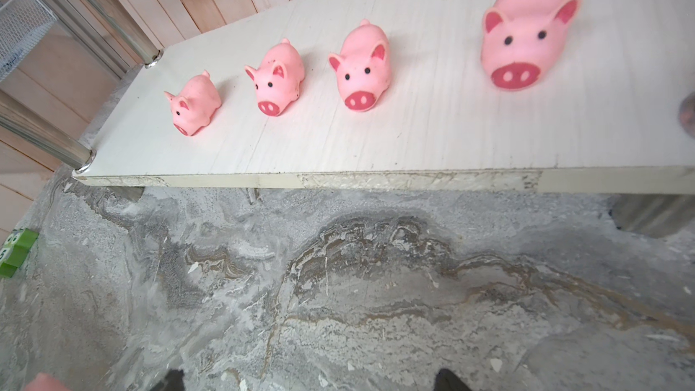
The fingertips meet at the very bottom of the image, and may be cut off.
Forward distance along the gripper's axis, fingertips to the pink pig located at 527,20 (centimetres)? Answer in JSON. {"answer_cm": 8.2}
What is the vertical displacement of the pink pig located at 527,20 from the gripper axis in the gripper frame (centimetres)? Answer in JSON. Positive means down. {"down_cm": -10.7}
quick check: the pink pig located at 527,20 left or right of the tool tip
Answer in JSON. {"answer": "right"}
